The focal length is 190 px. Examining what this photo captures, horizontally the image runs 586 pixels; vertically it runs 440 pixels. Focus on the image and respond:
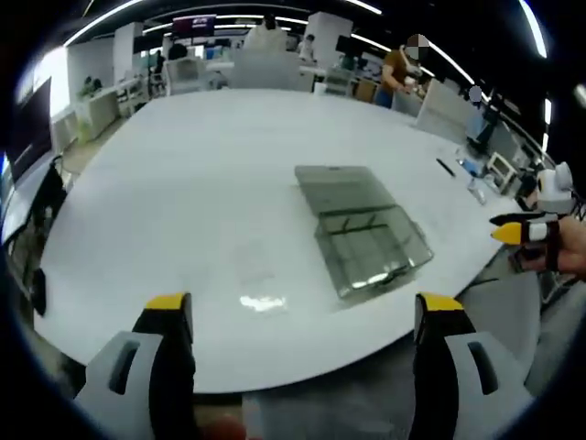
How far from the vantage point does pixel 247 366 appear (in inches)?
6.13

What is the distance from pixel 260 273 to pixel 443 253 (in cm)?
35.4

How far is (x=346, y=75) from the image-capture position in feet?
8.003

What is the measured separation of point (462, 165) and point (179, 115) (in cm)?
137.5

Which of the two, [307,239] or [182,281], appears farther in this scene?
[307,239]

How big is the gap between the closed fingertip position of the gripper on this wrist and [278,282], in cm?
12.2

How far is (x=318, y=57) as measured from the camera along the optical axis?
117.76 inches

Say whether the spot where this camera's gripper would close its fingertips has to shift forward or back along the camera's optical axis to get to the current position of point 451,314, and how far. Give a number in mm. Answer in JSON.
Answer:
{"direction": "back", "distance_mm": 60}

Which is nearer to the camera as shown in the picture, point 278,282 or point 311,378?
point 311,378

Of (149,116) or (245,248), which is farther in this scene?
(149,116)

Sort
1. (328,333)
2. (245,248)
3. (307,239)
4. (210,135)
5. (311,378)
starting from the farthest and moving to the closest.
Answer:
(210,135) > (307,239) > (245,248) > (328,333) > (311,378)

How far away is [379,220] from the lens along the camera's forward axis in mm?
328

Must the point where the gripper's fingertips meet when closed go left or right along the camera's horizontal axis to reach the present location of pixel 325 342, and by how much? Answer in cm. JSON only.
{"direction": "right", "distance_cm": 3.0}

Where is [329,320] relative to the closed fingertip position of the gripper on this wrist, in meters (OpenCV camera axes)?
(0.036, 0.082, 0.087)

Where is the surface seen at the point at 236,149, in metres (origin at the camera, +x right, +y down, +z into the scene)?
(-0.157, -0.149, 0.432)

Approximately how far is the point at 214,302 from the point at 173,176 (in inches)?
10.97

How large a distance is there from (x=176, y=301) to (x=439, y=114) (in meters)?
1.481

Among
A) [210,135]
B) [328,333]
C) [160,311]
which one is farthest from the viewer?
[210,135]

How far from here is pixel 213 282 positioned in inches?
8.55

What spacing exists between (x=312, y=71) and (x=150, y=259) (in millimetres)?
3172

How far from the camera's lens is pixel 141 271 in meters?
0.195

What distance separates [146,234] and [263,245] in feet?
0.649

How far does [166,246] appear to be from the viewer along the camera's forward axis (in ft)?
0.765

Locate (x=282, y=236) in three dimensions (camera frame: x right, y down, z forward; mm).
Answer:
(-29, 37, 286)

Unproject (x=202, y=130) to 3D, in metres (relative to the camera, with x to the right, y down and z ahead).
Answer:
(-0.294, -0.241, 0.486)

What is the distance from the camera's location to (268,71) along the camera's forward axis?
3.309 ft

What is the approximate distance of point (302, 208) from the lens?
0.334 metres
